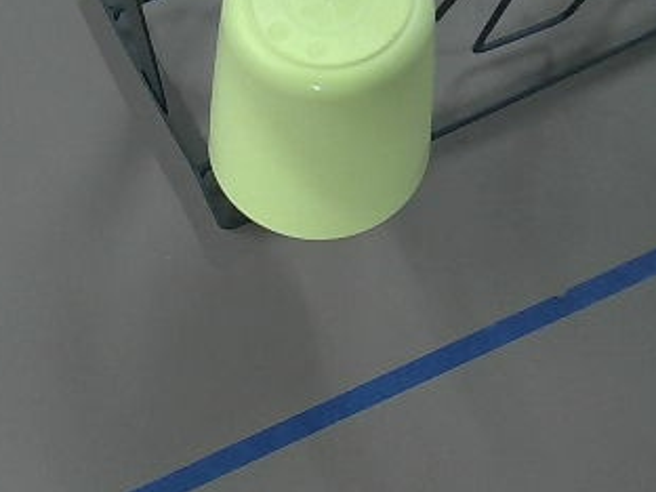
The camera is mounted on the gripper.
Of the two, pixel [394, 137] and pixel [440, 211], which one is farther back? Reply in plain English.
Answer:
Comparing pixel [394, 137] with pixel [440, 211], the object at greater depth is pixel [440, 211].
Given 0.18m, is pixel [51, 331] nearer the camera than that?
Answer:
No.
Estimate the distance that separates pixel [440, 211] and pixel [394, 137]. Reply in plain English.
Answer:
Pixel [394, 137] lies at a distance from pixel [440, 211] of about 0.135m.
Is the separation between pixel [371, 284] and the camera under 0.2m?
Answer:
No.
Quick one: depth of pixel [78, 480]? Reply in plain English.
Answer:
Pixel [78, 480] has a depth from the camera of 0.398m.
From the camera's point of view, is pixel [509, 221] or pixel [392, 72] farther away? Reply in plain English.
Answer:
Measured from the camera, the farther of pixel [392, 72] and pixel [509, 221] is pixel [509, 221].
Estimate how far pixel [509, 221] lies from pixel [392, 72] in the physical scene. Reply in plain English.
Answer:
The distance from pixel [392, 72] to pixel [509, 221] is 0.175m.
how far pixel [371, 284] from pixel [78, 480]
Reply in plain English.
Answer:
A straight line from pixel [371, 284] to pixel [78, 480] would be 0.150m long.
